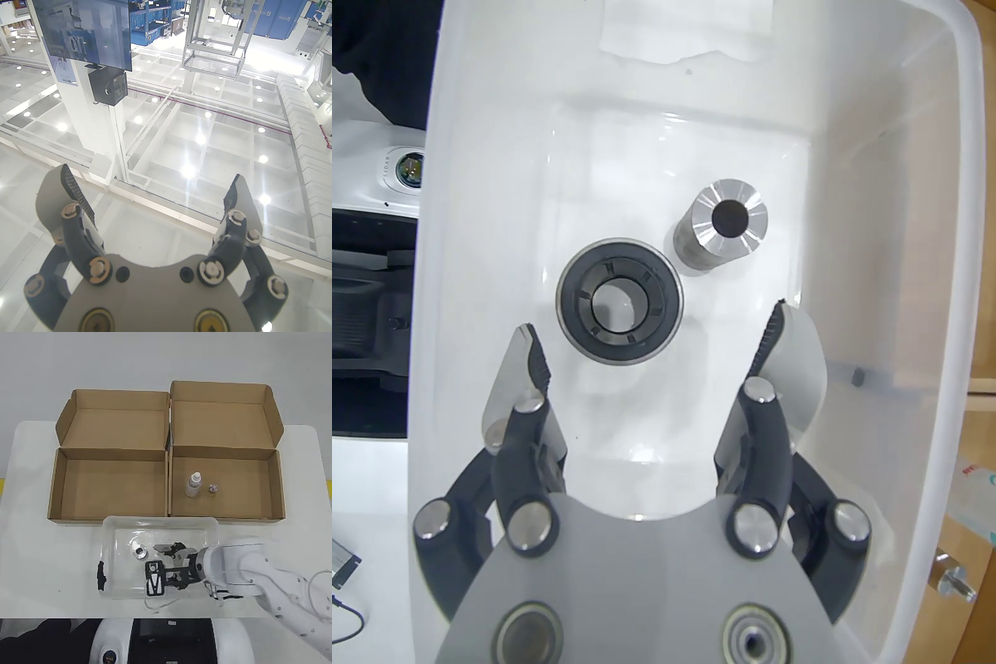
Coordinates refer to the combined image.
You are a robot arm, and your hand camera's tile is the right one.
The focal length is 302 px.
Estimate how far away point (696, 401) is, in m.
0.197
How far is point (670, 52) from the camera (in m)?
0.149
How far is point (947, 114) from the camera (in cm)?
10.9
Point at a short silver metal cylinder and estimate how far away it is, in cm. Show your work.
Location: (720, 224)
Edges: (704, 187), (732, 260)
Size in the image = √((732 − 704)² + (260 − 187)²) = 78 px
Actual size ≈ 3.6 cm
Distance from the camera = focal length × actual size / size in the image = 302 × 3.6 / 78 = 13.9 cm
